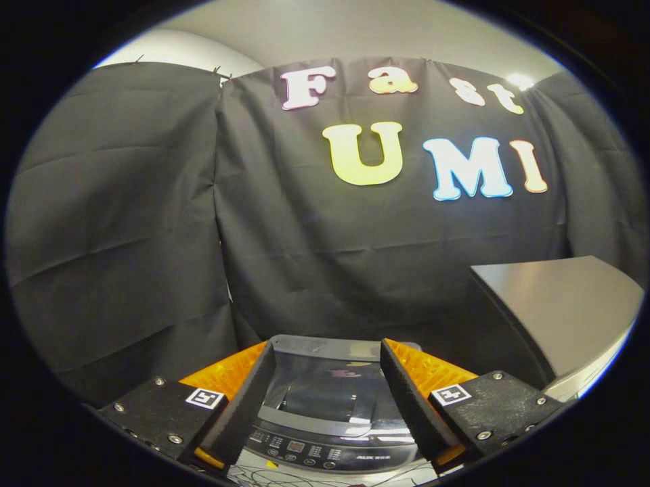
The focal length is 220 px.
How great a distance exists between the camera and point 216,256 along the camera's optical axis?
30.28 inches

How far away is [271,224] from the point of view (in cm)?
83.2

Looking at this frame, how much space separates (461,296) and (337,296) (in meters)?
0.53

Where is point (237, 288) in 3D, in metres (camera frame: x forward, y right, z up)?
(0.846, -0.359, -0.209)

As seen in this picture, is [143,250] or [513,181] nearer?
[143,250]

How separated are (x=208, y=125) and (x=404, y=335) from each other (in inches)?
54.28

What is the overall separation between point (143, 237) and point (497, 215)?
1.30 meters

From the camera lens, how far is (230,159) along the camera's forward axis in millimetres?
796

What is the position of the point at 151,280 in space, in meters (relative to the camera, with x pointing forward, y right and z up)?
(0.543, -0.560, -0.127)

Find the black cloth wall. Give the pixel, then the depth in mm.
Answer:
(311, 257), 862 mm

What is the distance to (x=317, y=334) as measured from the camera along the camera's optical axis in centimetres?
87.3

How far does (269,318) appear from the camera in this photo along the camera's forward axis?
86.4 centimetres

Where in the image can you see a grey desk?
(561, 304)

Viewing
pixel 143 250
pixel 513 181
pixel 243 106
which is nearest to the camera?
pixel 143 250

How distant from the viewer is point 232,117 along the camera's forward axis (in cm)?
78.8

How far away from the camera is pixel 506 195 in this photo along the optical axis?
0.68 metres

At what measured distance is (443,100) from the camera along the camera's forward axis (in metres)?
0.70

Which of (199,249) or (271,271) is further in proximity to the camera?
(271,271)

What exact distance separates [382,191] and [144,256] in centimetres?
88.8
